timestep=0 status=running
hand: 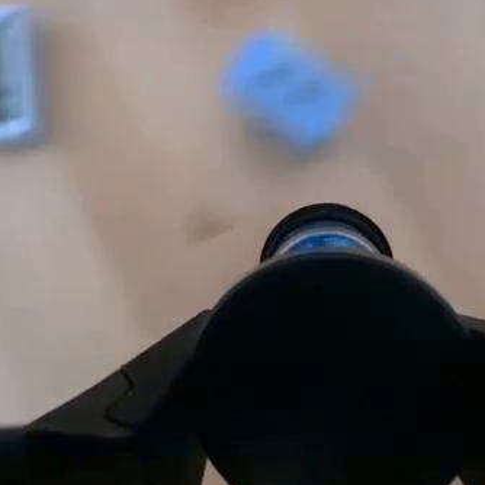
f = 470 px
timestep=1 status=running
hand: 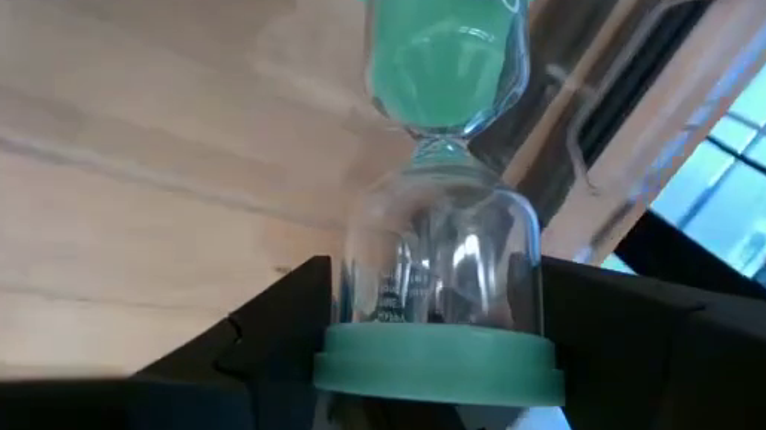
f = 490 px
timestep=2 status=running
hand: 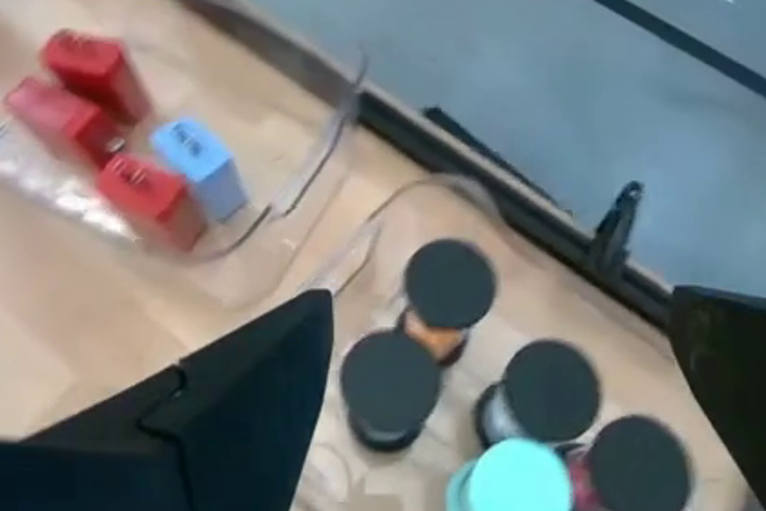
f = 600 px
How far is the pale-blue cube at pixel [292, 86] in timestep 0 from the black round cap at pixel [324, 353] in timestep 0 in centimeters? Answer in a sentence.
Between the pale-blue cube at pixel [292, 86] in timestep 0 and the black round cap at pixel [324, 353] in timestep 0, the distance is 18.8 centimeters.

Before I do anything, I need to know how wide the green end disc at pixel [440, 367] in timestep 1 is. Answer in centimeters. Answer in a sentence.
Edge to edge, the green end disc at pixel [440, 367] in timestep 1 spans 1.1 centimeters.

